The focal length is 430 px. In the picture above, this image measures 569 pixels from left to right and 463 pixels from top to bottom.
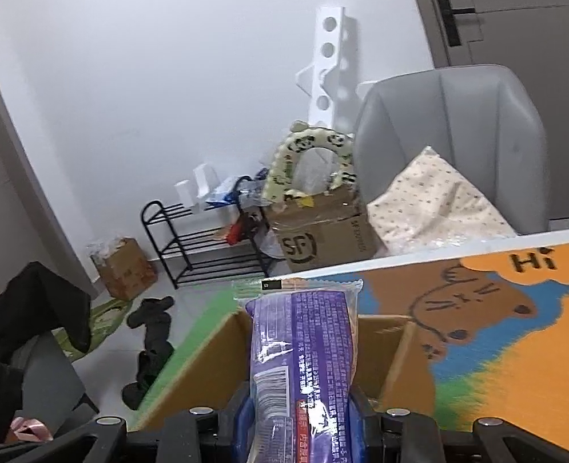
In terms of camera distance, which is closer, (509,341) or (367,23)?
(509,341)

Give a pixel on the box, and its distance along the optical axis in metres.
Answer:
(394, 365), 0.238 metres

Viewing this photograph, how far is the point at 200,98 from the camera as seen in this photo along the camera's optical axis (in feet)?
6.789

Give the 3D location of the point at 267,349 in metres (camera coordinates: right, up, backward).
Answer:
(-0.006, -0.040, -0.142)

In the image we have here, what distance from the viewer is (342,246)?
6.077ft

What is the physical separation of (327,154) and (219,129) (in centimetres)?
69.4

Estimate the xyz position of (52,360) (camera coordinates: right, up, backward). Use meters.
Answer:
(-0.912, -0.469, -1.435)

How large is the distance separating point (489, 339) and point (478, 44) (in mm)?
1652

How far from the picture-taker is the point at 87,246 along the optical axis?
273.6 centimetres

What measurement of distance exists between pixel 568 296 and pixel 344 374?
364 mm

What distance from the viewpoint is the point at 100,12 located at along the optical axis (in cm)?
197.6

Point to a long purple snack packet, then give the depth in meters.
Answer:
[300, 365], 0.133 meters

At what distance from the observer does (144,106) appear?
85.65 inches

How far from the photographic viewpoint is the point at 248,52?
6.230 ft

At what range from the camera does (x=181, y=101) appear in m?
2.104

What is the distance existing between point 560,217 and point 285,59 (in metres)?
1.508

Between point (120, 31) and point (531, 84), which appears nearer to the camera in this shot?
point (531, 84)

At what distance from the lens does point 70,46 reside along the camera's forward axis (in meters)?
2.115

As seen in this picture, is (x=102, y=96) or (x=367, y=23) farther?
(x=102, y=96)
